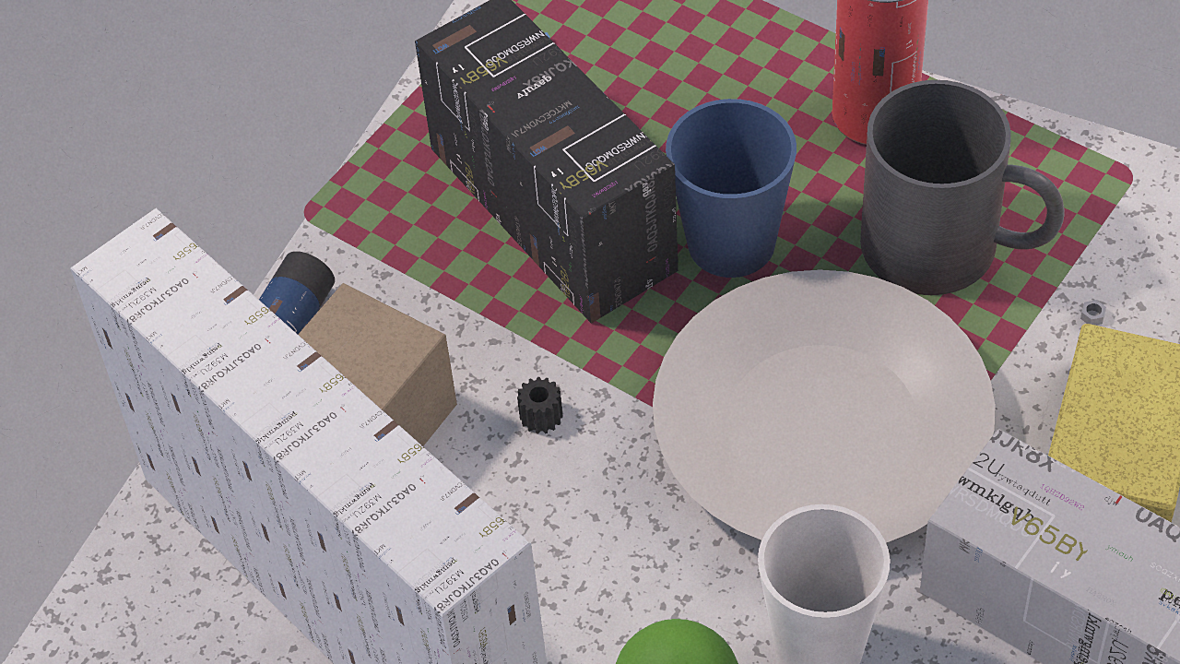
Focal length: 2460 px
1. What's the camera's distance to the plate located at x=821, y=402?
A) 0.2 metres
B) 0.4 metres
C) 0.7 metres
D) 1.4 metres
D
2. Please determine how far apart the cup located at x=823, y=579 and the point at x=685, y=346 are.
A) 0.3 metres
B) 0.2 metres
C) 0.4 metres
B
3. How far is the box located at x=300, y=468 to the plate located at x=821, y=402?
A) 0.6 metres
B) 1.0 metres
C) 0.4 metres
C
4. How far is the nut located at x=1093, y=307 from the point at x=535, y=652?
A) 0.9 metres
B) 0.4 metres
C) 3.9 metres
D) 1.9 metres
B
